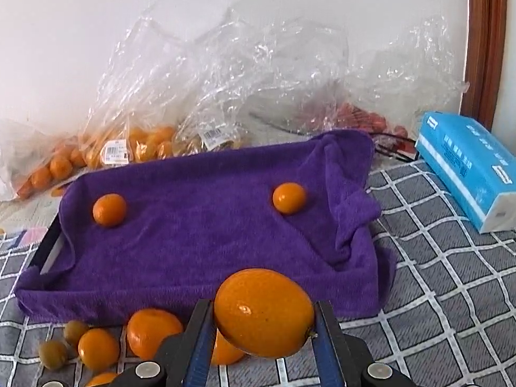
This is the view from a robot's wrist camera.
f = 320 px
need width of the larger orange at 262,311 Roughly 3.4 cm.
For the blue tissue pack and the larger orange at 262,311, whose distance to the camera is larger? The blue tissue pack is farther.
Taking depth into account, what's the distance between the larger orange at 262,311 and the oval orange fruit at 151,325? I get 14.3 cm.
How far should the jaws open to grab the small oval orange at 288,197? The small oval orange at 288,197: about 3.4 cm.
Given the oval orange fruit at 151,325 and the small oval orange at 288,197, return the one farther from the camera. I think the small oval orange.
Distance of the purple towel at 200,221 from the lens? It's about 33.8 cm away.
